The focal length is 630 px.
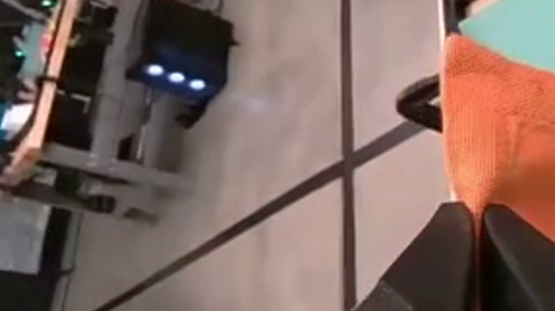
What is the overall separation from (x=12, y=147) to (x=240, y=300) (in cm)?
166.0

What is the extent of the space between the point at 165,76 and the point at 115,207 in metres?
0.91

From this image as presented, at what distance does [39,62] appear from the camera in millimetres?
3896

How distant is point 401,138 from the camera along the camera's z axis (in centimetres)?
226.6

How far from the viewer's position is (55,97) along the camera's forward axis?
366.9cm

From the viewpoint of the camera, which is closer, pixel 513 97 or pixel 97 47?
pixel 513 97

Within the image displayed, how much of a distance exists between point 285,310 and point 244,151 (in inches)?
40.23

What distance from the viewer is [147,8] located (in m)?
3.88

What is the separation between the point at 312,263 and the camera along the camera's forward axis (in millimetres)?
2556

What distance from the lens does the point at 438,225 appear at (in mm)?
93

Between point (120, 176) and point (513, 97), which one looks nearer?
point (513, 97)

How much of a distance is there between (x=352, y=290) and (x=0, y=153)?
2458mm

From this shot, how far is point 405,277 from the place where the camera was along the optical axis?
0.08 m

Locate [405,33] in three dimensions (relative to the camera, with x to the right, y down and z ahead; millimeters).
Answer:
(503, -481, 2418)

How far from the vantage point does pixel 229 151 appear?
3.57 m

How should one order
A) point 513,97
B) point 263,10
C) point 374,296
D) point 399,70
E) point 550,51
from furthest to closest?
point 263,10
point 399,70
point 550,51
point 513,97
point 374,296

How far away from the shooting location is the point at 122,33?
403.8 centimetres

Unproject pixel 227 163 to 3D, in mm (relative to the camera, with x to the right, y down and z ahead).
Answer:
(-251, 39, 3547)

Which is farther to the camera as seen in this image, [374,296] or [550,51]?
[550,51]

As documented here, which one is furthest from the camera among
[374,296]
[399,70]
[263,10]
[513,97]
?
[263,10]

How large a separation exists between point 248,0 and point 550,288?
4029 mm

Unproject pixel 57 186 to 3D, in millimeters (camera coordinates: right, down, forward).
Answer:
(-1240, 173, 4012)

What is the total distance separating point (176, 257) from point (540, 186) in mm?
3740
